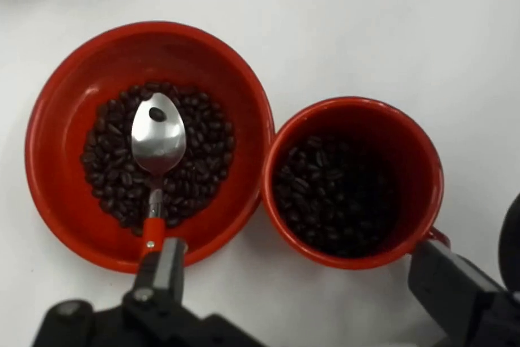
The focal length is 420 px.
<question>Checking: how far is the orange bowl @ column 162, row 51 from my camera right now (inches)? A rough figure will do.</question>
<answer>Roughly 11 inches from the viewpoint.</answer>
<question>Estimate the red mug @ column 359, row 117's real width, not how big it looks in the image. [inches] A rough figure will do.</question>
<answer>About 4 inches.</answer>
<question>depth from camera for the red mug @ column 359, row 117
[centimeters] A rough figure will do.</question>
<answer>It's about 23 centimeters away.</answer>
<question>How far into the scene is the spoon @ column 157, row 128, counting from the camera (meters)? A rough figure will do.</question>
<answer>That's 0.30 meters.</answer>
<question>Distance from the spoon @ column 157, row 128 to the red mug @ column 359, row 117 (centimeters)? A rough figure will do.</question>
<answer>I'd say 14 centimeters.</answer>
